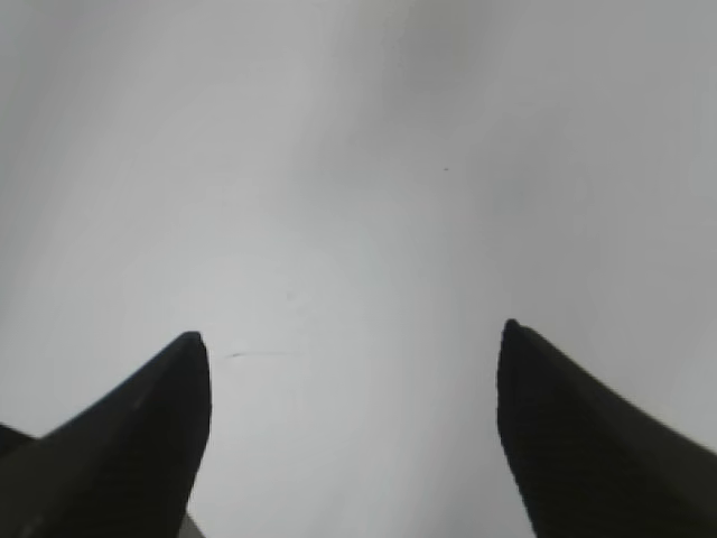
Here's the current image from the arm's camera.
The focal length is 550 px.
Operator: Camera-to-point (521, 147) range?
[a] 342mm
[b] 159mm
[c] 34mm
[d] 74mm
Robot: a
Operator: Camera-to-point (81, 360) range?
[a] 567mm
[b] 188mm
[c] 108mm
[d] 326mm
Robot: d
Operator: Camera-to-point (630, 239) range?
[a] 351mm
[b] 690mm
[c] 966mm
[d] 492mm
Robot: a
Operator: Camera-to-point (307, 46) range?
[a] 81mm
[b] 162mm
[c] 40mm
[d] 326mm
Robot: d
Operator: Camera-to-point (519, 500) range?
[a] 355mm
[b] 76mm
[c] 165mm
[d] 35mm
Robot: a
